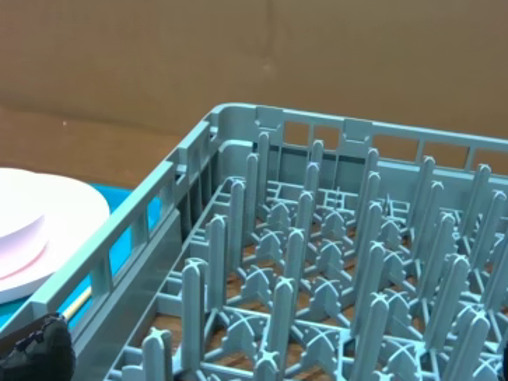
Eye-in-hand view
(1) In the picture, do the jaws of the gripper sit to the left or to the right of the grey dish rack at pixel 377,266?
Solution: Left
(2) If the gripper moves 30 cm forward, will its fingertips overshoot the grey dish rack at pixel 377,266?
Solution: Yes
